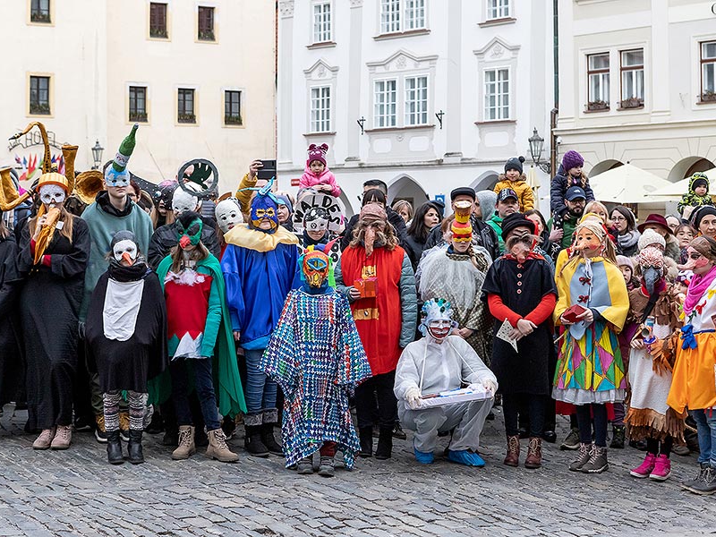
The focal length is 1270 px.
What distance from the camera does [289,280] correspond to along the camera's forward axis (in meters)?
10.3

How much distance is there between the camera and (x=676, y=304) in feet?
31.0

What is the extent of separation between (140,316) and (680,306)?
13.3 ft

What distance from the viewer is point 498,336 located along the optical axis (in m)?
9.78

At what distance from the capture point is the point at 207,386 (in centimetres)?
983

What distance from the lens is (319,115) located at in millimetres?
37946

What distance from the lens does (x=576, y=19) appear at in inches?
1230

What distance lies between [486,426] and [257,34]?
1390 inches

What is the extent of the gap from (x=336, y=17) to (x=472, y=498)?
29940mm

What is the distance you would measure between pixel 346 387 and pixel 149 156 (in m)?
35.4

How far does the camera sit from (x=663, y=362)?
368 inches

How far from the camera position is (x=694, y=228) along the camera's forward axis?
11.5 m

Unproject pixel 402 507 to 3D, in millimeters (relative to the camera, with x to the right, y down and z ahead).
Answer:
(288, 1549, 8225)

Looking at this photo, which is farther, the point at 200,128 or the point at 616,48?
the point at 200,128

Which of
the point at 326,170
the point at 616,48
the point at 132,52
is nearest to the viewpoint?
the point at 326,170

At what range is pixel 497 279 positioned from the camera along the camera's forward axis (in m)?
9.88

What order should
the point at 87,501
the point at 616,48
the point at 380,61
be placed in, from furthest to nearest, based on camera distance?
the point at 380,61 → the point at 616,48 → the point at 87,501

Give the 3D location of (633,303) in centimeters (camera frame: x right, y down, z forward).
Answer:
(213, 27, 978)

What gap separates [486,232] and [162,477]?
156 inches

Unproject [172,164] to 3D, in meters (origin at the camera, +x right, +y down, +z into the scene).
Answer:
(-6.49, -3.64, 44.29)

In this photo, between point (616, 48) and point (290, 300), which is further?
point (616, 48)

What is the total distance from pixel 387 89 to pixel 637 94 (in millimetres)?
8220
